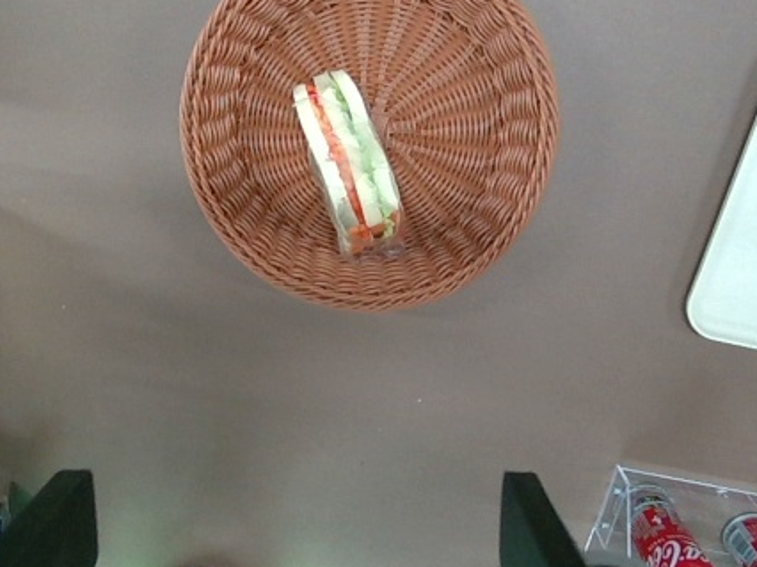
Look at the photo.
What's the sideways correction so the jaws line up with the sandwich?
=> Right: 0.9 centimetres
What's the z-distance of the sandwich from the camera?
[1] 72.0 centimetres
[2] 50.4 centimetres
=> [2]
